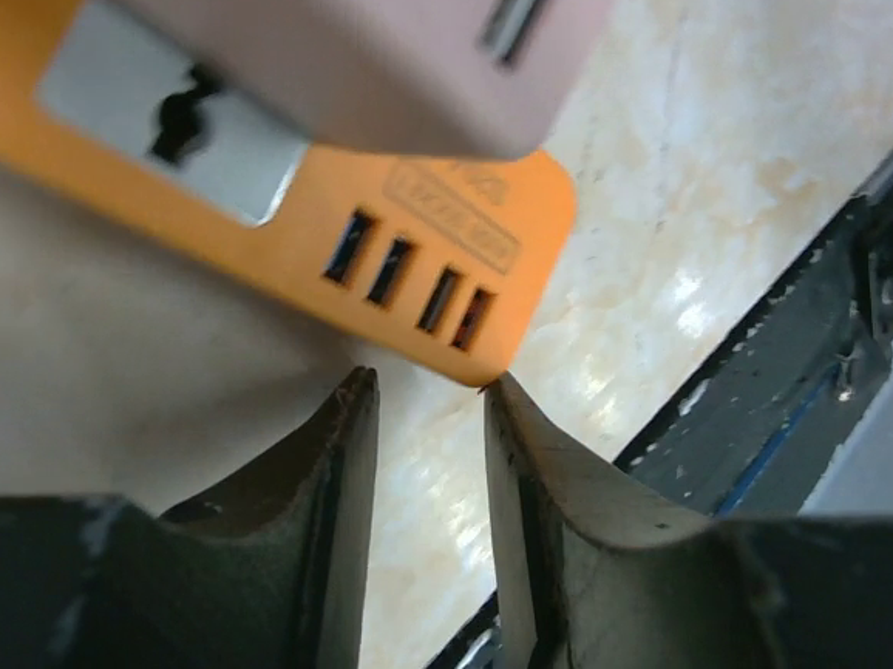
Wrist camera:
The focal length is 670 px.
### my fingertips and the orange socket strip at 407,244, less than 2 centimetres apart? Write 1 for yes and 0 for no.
0

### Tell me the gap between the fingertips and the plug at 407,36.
Roughly 4.0 inches.

